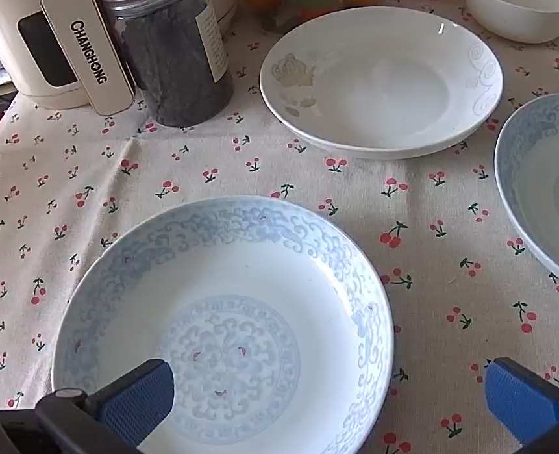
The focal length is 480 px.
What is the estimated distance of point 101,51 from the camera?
30.6cm

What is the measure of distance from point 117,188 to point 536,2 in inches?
16.22

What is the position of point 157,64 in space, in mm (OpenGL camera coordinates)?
(-87, 113, -319)

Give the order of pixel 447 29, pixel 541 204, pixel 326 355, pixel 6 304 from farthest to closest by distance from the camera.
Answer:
pixel 447 29 > pixel 6 304 > pixel 541 204 > pixel 326 355

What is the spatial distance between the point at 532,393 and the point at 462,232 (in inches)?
7.11

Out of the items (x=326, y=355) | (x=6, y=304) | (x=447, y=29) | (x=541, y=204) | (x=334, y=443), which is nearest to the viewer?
(x=334, y=443)

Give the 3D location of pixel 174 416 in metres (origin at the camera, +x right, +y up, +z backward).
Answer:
(-0.054, -0.094, -0.226)

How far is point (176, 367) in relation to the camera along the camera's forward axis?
0.242 m

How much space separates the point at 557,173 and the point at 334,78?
181 millimetres

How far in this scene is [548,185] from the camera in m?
0.273

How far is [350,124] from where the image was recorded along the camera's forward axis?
12.97 inches

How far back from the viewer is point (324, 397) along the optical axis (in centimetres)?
22.0

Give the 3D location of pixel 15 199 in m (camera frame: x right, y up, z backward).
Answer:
(-0.217, 0.025, -0.355)

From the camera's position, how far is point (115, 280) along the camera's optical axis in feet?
0.876

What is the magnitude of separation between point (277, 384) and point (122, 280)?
0.357 feet

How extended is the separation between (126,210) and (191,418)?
15.6 cm

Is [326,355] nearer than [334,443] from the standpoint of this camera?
No

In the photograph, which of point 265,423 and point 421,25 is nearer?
point 265,423

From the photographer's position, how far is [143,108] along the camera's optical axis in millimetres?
386

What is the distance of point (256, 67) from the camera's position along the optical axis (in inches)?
15.44

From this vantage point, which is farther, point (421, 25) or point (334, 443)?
point (421, 25)

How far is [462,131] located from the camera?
27.6 cm

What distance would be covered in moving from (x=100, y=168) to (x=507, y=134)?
0.289 metres
